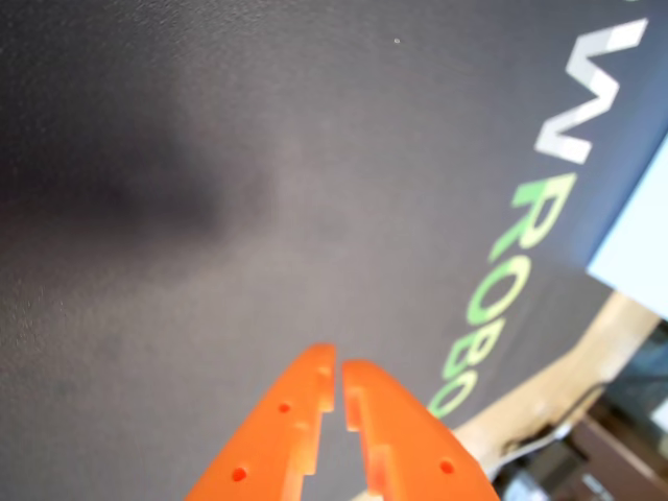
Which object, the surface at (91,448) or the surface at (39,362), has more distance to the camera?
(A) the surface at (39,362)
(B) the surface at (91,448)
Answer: B
